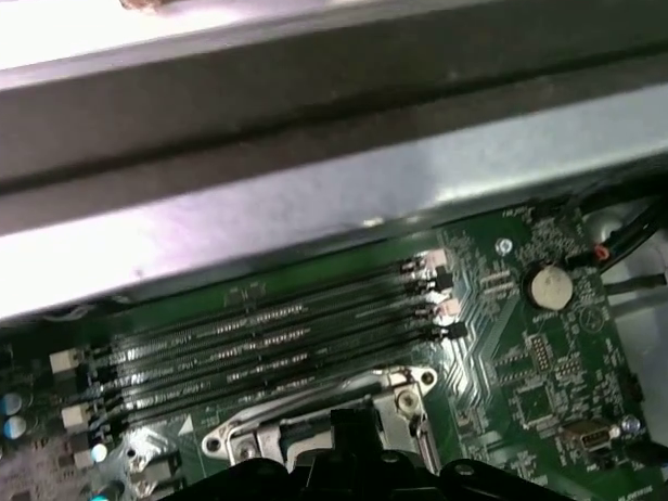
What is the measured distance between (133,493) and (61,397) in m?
0.050

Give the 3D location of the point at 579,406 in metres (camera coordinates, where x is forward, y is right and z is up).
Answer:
(0.195, 0.112, -0.071)

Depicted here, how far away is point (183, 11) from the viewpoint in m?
0.213

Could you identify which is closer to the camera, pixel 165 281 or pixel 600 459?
pixel 165 281

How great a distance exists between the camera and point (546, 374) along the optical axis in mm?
195

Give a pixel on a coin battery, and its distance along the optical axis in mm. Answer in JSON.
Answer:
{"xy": [547, 286], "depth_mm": 193}

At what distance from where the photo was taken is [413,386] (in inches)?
7.16

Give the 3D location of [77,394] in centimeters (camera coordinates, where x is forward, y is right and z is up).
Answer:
(15.4, -9.4, -5.3)

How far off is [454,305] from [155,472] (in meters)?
0.136

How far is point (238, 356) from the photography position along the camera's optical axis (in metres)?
0.177

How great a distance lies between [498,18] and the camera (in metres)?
0.040

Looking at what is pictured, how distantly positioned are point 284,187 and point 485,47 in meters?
0.023

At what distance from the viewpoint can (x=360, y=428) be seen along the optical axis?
0.424 ft

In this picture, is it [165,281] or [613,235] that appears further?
[613,235]

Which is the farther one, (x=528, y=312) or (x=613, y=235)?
(x=613, y=235)

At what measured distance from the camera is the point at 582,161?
4.2 cm

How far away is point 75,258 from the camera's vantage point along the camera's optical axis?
3.5 cm

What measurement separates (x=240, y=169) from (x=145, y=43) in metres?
0.213
